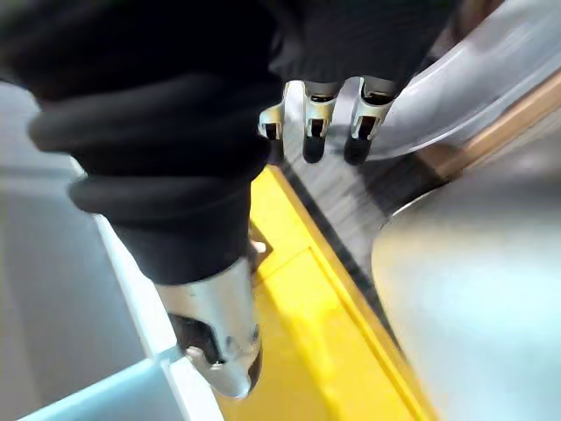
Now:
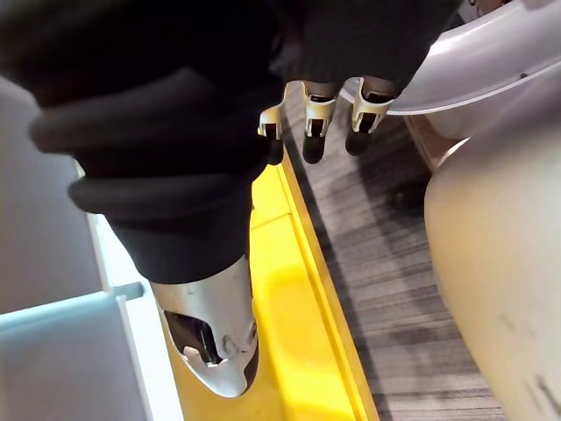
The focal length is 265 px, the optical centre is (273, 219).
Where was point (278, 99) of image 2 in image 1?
on the gripper
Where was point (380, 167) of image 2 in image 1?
[387, 182]
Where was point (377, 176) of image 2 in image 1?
[386, 191]
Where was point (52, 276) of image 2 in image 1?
[98, 353]
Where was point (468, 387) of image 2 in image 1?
hidden
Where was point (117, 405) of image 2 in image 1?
out of view
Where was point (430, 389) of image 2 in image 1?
hidden
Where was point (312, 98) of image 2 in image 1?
on the gripper
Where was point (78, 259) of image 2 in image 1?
[119, 330]
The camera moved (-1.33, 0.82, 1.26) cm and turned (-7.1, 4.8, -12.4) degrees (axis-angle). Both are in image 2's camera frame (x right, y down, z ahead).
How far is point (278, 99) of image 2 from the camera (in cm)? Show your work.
In image 1: it moves with the camera, so can't triangulate
Depth ≈ 6.1 cm
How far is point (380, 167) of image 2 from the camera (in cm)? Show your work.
In image 1: (387, 182)
Lens distortion: small
Corrected for the turn = (387, 182) rotated by (7.1, -4.8, 12.4) degrees = (372, 173)
Parallax in x = 372 - 380 = -8 px, too small to triangulate
Depth ≈ 58.9 cm
